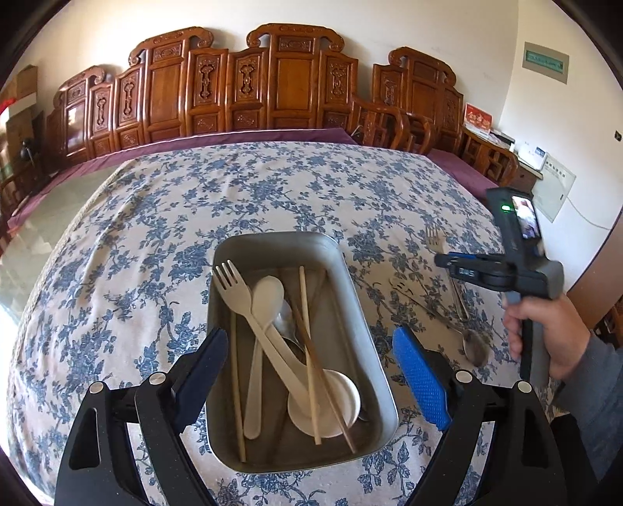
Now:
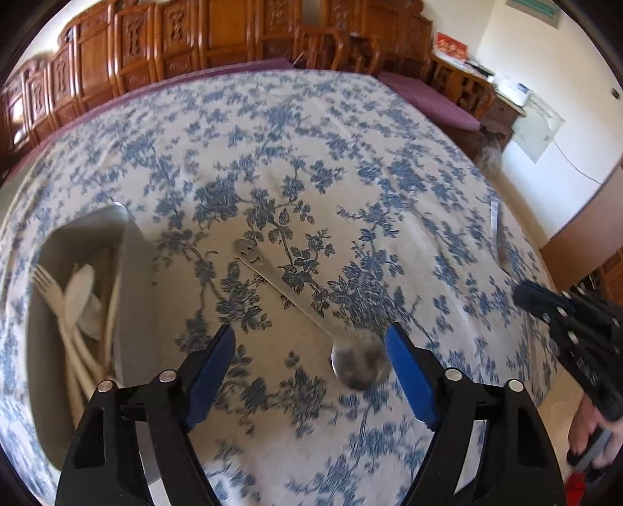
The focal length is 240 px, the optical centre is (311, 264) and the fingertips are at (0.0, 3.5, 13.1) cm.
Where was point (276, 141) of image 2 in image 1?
[388, 211]
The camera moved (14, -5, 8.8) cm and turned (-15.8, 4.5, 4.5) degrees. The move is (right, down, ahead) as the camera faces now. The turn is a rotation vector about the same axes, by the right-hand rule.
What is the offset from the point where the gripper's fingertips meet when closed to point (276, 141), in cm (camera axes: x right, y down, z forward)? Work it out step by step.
In image 1: (388, 211)
Lens distortion: too large to triangulate
Depth by eye ~ 28.1 cm
Right of the camera ~ -4.6 cm
Down from the camera ~ -16.0 cm
Offset = (right, down, depth) - fingertips = (-4.6, -16.0, 28.1) - (0.0, 3.5, 13.1) = (-4.6, -19.5, 15.0) cm
If I closed now, would that point be between the fingertips? no
